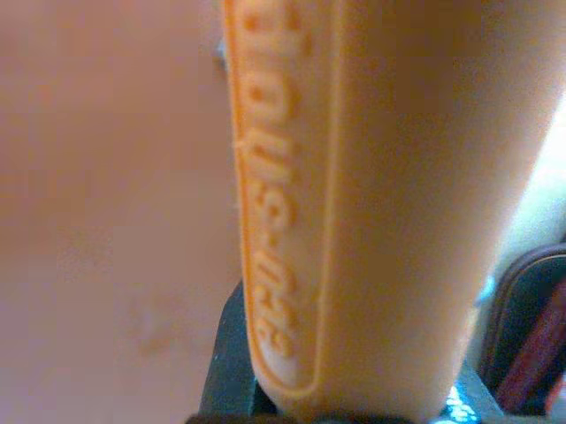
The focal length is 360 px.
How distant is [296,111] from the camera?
45mm

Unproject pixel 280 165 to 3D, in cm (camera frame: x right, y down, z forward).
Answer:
(-0.1, -0.7, 5.0)

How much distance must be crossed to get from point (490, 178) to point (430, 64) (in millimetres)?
17

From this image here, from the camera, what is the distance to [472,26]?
35 millimetres

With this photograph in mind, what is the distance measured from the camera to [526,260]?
60.9cm

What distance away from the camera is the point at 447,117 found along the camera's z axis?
0.134 ft

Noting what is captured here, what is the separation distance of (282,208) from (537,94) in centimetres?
3.3

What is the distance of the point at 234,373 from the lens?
68mm

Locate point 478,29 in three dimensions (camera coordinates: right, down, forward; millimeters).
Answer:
(19, -18, 35)

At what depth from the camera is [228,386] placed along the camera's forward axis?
0.216ft

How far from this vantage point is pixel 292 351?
60mm

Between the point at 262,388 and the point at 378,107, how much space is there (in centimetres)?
5.3

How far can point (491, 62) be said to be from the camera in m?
0.037

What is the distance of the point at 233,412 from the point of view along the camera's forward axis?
0.062 m

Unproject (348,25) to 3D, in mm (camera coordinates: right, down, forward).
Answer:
(7, -20, 37)
